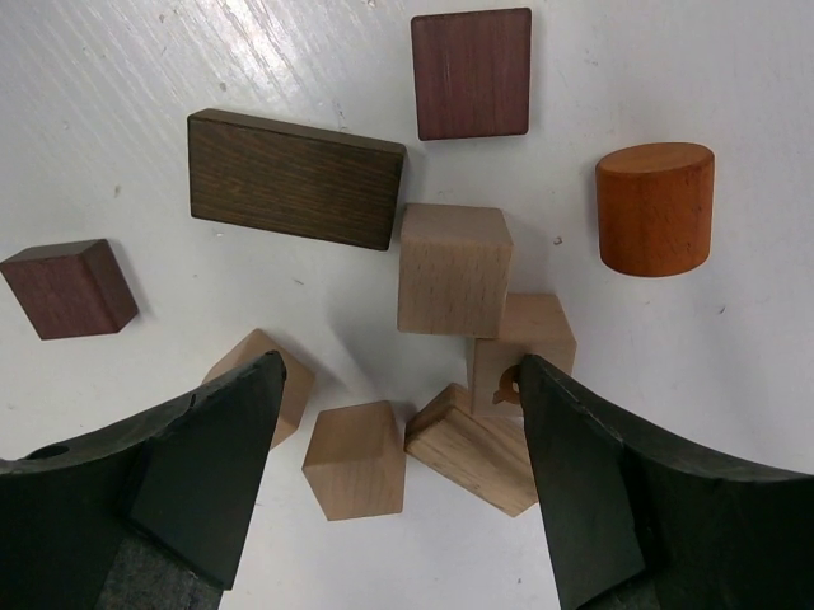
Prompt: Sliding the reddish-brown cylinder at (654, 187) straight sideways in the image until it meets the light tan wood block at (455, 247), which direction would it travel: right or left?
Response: left

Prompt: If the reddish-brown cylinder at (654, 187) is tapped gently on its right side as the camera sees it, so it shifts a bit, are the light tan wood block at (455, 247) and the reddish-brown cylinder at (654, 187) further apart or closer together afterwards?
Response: closer together

